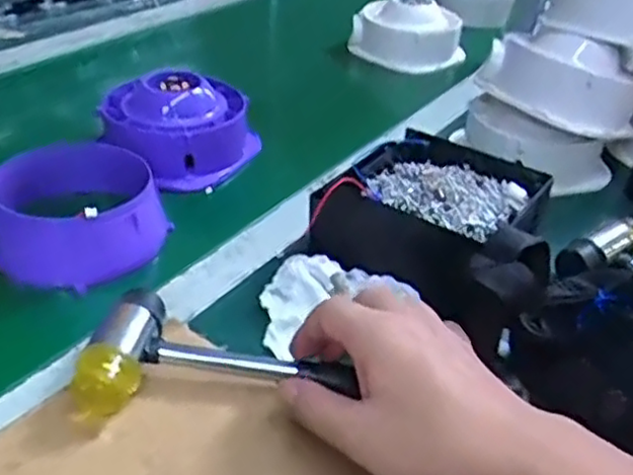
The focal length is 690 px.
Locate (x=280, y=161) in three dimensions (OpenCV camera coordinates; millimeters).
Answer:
(-67, -140, 1271)

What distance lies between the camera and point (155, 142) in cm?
59.2

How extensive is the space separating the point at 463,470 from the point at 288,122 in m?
1.00

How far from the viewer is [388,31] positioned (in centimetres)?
87.4

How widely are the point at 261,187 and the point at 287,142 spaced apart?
0.340 feet

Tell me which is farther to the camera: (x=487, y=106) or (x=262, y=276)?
(x=487, y=106)

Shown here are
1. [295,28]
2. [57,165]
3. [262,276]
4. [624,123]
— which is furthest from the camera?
[295,28]

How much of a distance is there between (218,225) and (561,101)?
82.4 centimetres

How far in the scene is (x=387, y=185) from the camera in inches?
19.48

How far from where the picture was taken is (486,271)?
391 mm

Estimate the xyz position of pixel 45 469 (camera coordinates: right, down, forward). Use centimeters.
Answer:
(-13.7, 11.7, 34.6)

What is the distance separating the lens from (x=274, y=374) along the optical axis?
0.40 metres

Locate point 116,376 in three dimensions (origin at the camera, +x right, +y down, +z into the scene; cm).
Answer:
(-10.6, 7.4, 36.4)

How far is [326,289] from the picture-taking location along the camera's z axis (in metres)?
0.45

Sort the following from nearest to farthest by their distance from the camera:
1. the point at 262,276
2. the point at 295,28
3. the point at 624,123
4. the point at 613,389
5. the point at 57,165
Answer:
1. the point at 613,389
2. the point at 262,276
3. the point at 57,165
4. the point at 624,123
5. the point at 295,28

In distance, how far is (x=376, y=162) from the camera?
53.4cm

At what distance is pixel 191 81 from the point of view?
24.82 inches

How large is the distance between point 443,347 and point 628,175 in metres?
0.42

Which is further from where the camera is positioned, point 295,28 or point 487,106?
point 295,28

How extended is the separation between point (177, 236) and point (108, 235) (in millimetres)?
833

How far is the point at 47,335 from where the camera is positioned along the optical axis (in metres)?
0.97

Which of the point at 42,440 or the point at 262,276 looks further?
the point at 262,276

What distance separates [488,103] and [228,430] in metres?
0.42
